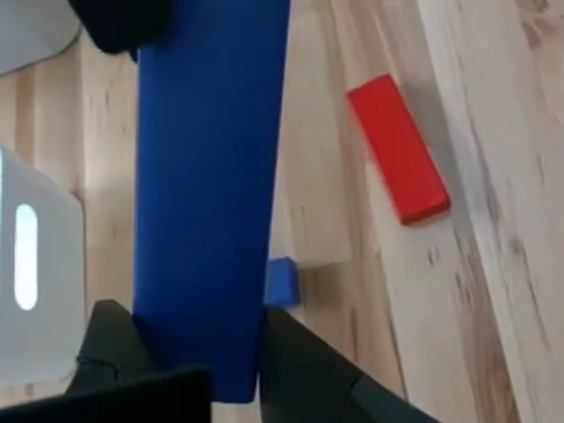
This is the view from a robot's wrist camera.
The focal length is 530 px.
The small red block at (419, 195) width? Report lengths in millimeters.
22 mm, roughly.
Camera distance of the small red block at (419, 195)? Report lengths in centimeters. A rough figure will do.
Its depth is about 25 cm.
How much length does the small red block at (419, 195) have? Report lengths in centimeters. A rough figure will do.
8 cm.
